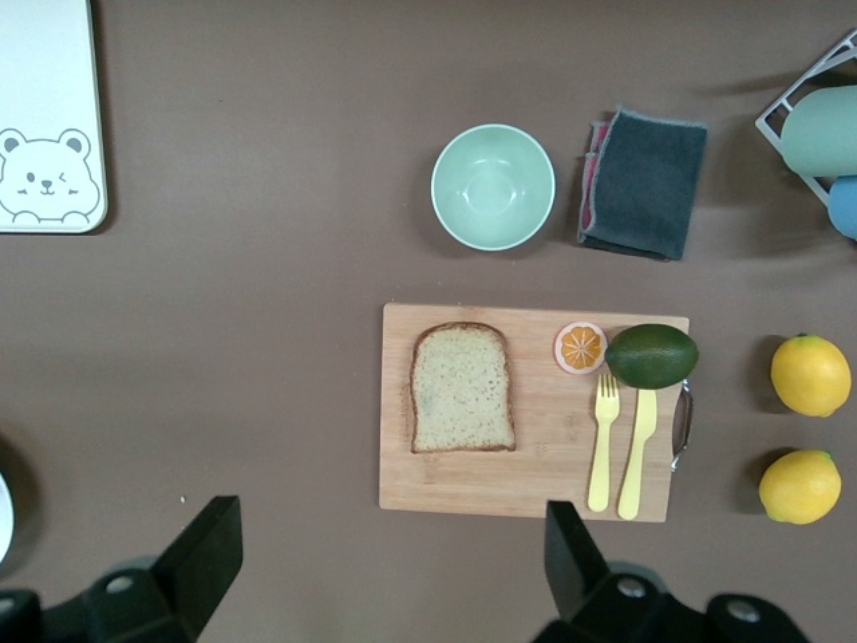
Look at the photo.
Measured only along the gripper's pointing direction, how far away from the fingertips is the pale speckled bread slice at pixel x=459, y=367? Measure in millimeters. About 404 millimeters.
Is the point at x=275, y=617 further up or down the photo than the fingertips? Down.
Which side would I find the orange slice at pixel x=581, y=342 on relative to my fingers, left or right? Right.
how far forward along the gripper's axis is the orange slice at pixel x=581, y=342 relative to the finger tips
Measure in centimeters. About 39.2 centimeters.
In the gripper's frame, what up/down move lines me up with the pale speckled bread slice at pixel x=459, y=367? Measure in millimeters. Down 35 millimeters.
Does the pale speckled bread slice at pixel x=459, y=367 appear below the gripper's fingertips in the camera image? No.
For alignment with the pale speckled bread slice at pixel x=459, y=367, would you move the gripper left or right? Right.
